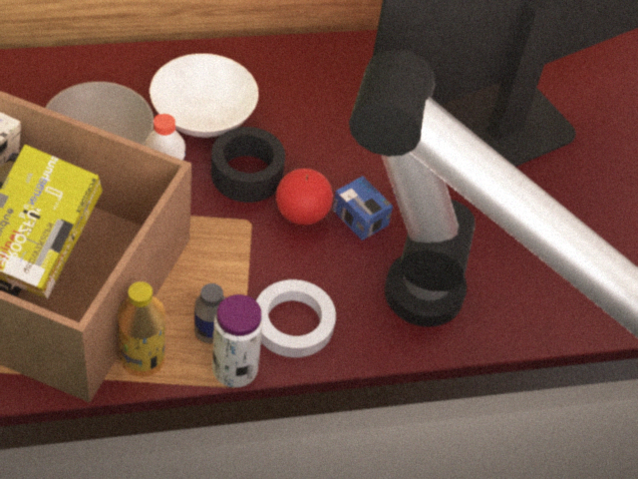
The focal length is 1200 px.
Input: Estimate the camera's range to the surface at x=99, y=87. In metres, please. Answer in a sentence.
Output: It's 1.88 meters away.
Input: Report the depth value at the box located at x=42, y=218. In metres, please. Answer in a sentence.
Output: It's about 1.55 meters away.
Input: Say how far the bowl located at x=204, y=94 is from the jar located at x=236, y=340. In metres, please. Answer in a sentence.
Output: That's roughly 0.56 meters.
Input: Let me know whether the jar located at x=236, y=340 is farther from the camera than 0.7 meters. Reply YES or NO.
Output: YES.
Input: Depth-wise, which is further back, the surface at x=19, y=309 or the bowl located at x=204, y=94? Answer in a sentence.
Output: The bowl located at x=204, y=94 is deeper.
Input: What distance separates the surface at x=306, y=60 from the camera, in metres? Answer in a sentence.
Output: That's 2.01 meters.
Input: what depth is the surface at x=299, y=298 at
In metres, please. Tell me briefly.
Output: Close to 1.71 meters.
